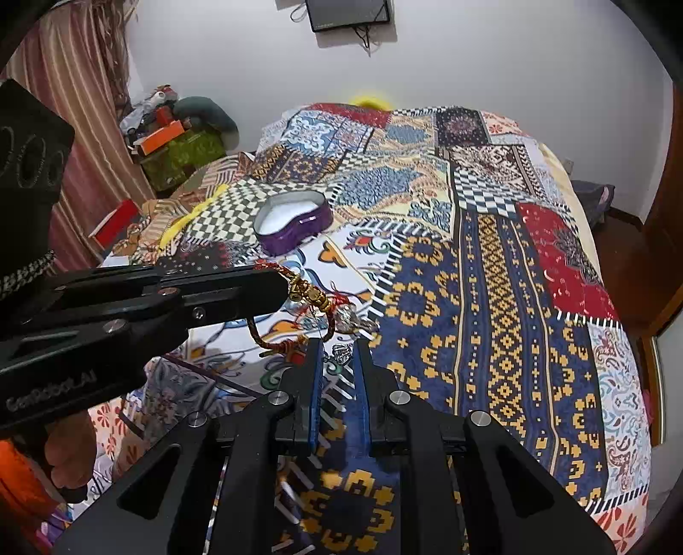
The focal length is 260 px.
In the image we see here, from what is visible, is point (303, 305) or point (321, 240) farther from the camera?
point (321, 240)

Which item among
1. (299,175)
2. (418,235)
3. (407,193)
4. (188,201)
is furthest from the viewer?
(188,201)

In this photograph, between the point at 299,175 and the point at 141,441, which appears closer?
the point at 141,441

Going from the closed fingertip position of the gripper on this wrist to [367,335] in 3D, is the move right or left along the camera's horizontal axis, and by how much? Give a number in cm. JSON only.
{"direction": "right", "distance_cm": 2.2}

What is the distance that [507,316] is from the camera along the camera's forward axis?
0.168 metres

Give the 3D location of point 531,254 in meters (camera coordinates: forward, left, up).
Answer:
(0.219, -0.209, 0.029)

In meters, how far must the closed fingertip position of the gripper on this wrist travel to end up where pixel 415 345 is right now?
0.060

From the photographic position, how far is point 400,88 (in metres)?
1.079

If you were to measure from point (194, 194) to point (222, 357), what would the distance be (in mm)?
1072

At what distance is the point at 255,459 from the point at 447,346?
145 millimetres

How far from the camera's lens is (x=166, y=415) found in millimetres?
126

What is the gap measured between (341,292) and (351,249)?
0.183 feet

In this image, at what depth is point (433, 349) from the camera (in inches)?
6.30

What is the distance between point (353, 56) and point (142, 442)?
5.170 ft

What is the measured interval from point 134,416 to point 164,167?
173.7cm

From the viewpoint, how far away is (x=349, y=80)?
3.657ft

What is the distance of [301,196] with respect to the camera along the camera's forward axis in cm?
36.0

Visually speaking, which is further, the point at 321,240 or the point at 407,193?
the point at 407,193

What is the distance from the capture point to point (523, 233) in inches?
9.77

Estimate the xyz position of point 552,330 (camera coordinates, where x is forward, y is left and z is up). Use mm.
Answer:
(150, -171, -37)

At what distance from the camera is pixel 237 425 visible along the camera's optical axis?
0.068 metres

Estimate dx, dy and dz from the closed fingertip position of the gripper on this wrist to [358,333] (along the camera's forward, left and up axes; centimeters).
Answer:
(4.2, -1.6, 0.3)

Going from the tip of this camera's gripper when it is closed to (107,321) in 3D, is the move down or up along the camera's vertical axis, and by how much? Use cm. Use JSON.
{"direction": "up", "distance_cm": 2.5}

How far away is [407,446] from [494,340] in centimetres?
13.3

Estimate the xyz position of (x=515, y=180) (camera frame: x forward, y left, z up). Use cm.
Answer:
(40.6, -36.3, 20.3)

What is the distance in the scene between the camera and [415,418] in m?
0.068

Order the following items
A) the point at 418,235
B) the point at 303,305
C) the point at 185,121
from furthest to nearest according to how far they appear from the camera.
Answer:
the point at 185,121, the point at 418,235, the point at 303,305
